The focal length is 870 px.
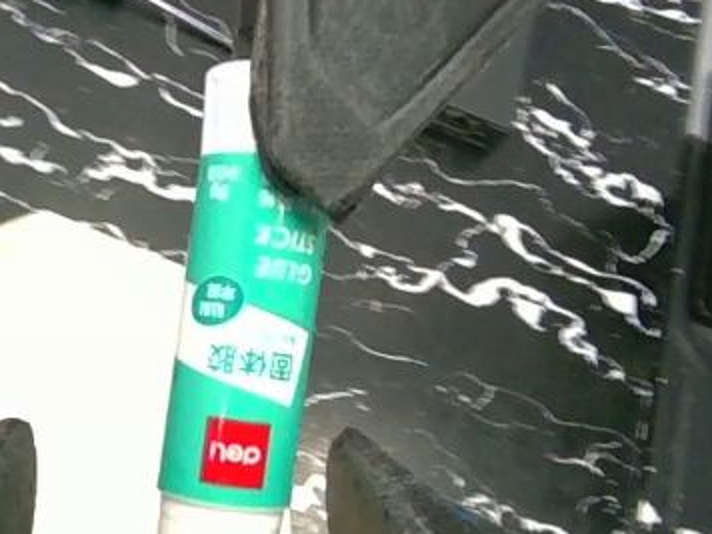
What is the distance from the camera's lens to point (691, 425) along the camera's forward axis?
1.689 ft

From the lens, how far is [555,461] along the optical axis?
471 mm

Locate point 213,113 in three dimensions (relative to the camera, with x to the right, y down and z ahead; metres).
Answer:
(-0.020, -0.021, 0.121)

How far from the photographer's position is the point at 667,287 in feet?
1.803

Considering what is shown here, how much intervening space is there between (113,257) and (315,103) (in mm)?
331

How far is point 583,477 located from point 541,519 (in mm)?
36

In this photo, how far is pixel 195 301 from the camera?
116mm

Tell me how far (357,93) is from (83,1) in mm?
416

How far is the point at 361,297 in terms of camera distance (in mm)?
466

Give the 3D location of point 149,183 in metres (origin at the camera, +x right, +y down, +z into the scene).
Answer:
(-0.108, -0.044, 0.446)

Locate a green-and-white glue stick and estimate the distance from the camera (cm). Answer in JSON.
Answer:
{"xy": [237, 349], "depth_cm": 11.3}

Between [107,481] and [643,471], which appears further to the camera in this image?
[643,471]

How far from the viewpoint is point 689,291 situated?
1.824 ft

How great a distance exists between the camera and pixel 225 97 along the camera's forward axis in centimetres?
12.0

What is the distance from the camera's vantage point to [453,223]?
510 mm

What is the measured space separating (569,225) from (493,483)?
0.169 metres

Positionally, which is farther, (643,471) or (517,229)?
(517,229)

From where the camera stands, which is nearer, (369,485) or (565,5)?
(369,485)
